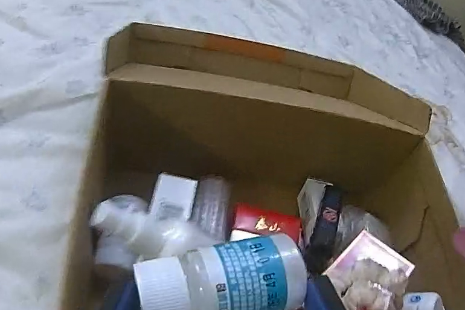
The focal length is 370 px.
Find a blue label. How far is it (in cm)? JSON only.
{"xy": [255, 293], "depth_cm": 10.6}
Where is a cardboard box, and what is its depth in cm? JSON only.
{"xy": [268, 119], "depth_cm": 28.6}
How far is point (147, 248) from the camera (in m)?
0.196
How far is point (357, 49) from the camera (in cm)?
57.7
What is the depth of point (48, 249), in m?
0.258
